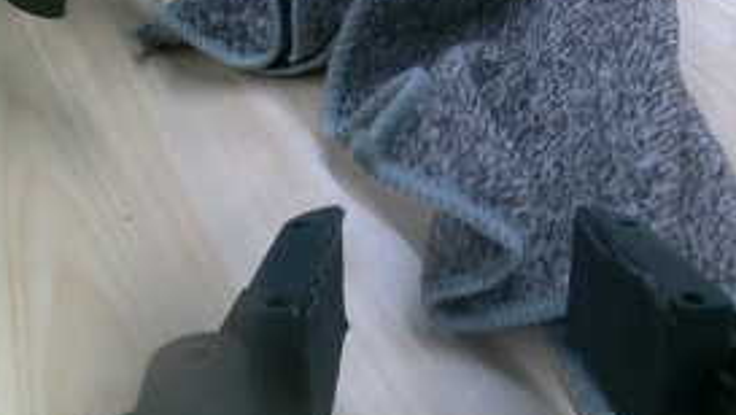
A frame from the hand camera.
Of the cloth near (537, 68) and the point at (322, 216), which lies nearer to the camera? the point at (322, 216)
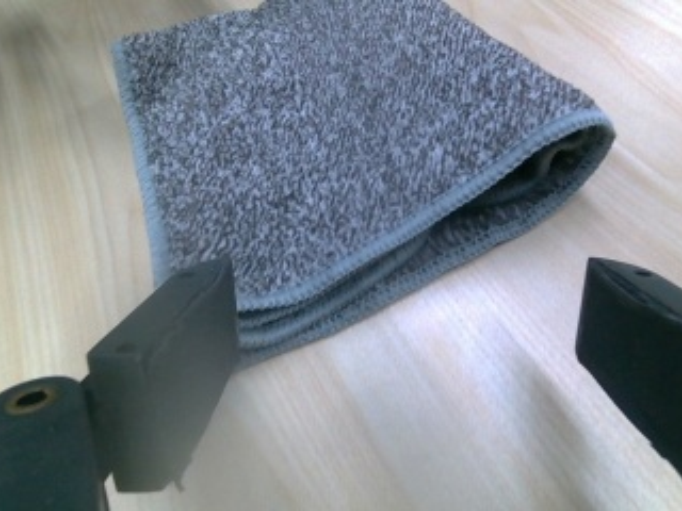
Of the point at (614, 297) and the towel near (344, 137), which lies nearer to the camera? the point at (614, 297)
